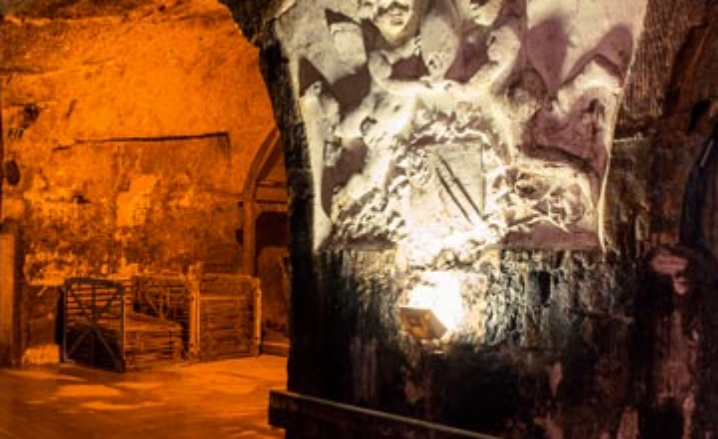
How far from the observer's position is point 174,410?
8.39 m

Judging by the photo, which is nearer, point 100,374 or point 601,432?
point 601,432

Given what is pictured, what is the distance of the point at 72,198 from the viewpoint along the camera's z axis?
1184cm

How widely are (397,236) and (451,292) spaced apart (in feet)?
1.67

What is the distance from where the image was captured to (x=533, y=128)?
15.3 ft

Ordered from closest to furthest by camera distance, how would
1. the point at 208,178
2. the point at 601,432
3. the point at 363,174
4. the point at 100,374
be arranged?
the point at 601,432 → the point at 363,174 → the point at 100,374 → the point at 208,178

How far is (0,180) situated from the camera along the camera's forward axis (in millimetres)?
11149

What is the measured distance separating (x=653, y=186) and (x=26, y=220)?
9168 millimetres

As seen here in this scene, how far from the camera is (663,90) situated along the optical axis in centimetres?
424

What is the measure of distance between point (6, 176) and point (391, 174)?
297 inches

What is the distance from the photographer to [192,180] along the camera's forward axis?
1307 cm

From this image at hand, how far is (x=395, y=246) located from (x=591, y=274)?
126 centimetres

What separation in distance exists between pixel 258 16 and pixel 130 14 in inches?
187

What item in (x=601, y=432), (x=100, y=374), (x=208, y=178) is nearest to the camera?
(x=601, y=432)

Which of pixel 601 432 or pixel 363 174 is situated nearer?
pixel 601 432

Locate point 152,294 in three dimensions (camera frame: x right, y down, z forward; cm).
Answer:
(-294, 106, 1238)

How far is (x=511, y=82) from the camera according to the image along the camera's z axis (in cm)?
474

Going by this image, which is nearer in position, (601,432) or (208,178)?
(601,432)

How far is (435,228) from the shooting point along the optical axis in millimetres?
5119

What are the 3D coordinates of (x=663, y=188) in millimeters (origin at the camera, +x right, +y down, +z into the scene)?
(1427, -149, 4279)

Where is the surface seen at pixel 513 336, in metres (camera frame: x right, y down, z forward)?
(0.81, 0.62, 4.78)

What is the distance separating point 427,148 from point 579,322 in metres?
1.30

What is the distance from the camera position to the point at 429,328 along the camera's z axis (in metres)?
5.12
